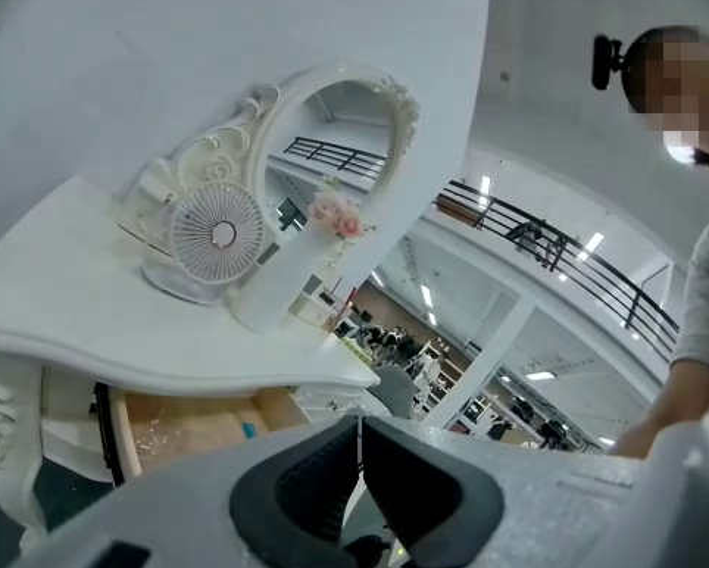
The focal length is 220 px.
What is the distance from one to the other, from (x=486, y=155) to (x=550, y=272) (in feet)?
9.408

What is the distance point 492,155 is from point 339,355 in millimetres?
4840

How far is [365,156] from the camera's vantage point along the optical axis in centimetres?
468.8

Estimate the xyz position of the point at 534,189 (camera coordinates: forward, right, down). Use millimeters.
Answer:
(3419, 3385, -1894)

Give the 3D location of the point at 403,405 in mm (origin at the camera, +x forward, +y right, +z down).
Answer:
(1320, 328, 802)

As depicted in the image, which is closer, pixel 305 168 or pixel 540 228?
pixel 540 228

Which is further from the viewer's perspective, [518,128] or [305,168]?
[305,168]

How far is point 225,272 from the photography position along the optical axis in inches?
12.48

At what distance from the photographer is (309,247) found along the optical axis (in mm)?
405

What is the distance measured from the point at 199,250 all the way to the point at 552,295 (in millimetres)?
3208

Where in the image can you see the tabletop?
(80, 290)

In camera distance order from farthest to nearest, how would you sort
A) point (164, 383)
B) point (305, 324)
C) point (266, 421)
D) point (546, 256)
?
point (546, 256), point (305, 324), point (266, 421), point (164, 383)

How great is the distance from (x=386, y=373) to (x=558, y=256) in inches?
116.27

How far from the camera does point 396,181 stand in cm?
86.9

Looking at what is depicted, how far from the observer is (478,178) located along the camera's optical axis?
4.246 metres

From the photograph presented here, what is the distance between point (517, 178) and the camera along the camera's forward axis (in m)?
3.599

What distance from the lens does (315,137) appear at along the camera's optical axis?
5880 millimetres

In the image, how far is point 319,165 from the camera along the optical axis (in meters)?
5.104
